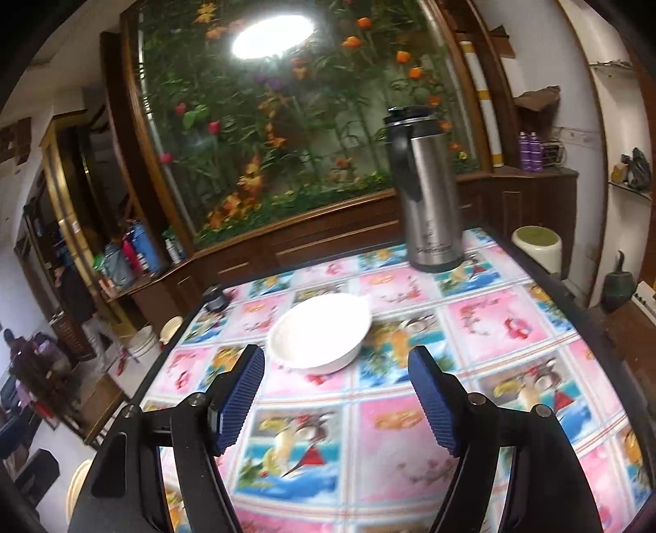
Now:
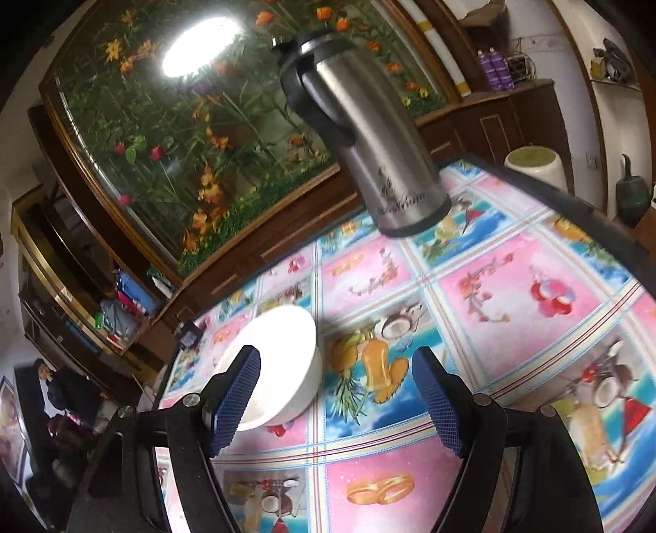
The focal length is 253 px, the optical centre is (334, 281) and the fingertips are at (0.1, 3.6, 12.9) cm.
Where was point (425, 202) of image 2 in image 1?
[449, 252]
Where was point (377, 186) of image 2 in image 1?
[420, 232]
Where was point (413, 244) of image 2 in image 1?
[433, 278]
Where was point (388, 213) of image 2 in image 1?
[421, 253]
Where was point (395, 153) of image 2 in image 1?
[440, 215]
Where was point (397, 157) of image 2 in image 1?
[441, 217]
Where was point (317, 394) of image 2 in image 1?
[355, 358]
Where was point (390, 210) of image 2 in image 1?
[424, 251]
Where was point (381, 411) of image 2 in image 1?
[403, 372]
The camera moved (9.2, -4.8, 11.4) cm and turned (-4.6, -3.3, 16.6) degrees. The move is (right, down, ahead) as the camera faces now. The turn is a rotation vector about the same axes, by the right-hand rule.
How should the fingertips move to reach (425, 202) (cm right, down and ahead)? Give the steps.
In image 1: (449, 252)
Lens distortion: too large to triangulate
Depth ≈ 30.6 cm
Right of the camera ≈ 11.9 cm
Down from the camera ≈ -10.5 cm
From the fingertips = (right, down, depth) - fingertips = (11.9, -10.5, 30.6) - (0.1, 3.6, 12.9) = (11.8, -14.1, 17.7) cm
Between the fingers? no
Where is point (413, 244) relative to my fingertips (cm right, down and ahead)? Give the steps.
In image 1: (433, 278)
Lens distortion: too large to triangulate
Depth ≈ 32.4 cm
Right of the camera ≈ 10.6 cm
Down from the camera ≈ -5.0 cm
From the fingertips = (right, down, depth) - fingertips = (10.6, -5.0, 32.4) - (0.1, 3.6, 12.9) = (10.5, -8.6, 19.5) cm
Between the fingers? no
